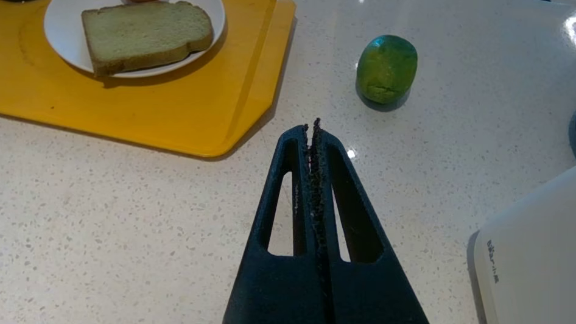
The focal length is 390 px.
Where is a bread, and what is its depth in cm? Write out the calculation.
Location: (145, 35)
Endpoints: (87, 45), (210, 20)
Size in the image = √((210 − 87)² + (45 − 20)²) = 126 px
Real size ≈ 13.5 cm
Depth = focal length × real size ÷ size in the image = 390 × 13.5 ÷ 126 = 41.8 cm
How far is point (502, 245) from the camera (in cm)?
30.4
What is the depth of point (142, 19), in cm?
44.5
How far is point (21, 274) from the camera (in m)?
0.32
